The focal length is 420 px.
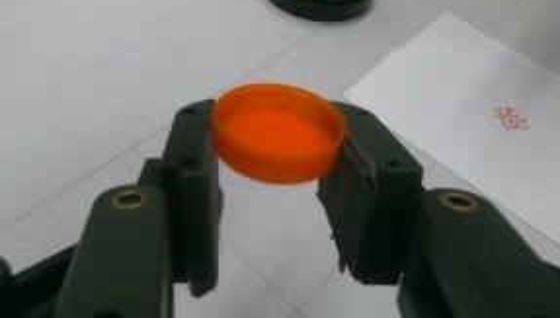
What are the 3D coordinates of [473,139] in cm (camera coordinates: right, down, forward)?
(8.9, -0.9, 20.5)

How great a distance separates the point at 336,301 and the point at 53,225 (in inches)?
4.03

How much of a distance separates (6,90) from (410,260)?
177mm

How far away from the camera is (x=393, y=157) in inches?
3.34

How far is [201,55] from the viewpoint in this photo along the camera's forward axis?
8.19 inches

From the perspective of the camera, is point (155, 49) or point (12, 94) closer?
point (12, 94)

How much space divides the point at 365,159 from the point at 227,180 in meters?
0.09

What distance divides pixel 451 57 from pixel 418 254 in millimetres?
188

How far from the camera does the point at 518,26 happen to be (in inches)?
10.59

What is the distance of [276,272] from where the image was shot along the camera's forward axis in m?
0.15

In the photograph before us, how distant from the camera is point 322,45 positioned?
8.98 inches

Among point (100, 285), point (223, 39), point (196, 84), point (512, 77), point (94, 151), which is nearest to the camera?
point (100, 285)

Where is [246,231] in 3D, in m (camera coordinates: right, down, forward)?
(-0.013, 0.027, 0.155)

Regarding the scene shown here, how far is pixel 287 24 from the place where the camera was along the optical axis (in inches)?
9.21

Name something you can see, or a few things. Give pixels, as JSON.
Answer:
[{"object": "round orange cap", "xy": [278, 131]}]

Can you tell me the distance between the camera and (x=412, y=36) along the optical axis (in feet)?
0.81

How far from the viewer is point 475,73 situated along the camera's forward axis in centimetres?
23.5

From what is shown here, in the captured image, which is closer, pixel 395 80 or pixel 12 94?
pixel 12 94
